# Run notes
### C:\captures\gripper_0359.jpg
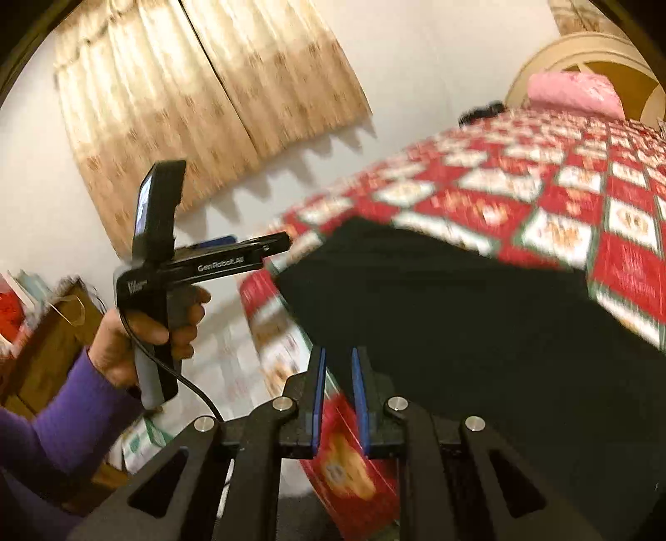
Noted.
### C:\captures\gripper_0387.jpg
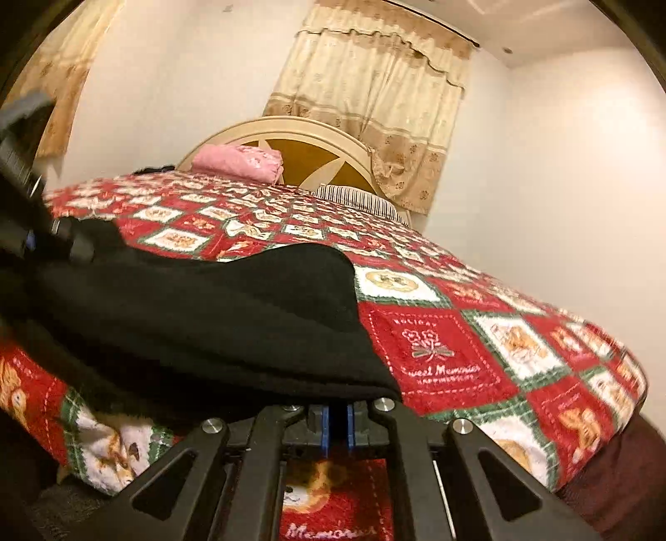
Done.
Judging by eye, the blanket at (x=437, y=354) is 14.8 cm from the camera.
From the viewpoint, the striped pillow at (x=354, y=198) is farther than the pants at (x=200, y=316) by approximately 147.1 cm.
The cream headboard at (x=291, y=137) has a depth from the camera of 164.2 cm.
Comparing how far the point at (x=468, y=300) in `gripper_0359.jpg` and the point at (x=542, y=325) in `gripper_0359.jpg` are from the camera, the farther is the point at (x=468, y=300) in `gripper_0359.jpg`.
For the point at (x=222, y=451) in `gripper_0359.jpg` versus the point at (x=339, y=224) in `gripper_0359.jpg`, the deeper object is the point at (x=339, y=224) in `gripper_0359.jpg`.
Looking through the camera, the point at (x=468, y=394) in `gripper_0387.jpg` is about 11.9 cm away.
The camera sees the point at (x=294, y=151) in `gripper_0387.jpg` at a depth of 168.1 cm.
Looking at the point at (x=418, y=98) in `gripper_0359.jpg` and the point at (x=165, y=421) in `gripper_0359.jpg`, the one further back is the point at (x=418, y=98) in `gripper_0359.jpg`.
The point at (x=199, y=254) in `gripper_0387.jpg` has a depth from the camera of 27.6 cm.
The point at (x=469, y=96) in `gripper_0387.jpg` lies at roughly 154.8 cm from the camera.
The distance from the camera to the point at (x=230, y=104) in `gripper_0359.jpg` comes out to 92.4 cm.
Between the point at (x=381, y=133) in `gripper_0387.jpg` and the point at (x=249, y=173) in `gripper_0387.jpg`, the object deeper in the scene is the point at (x=381, y=133) in `gripper_0387.jpg`.
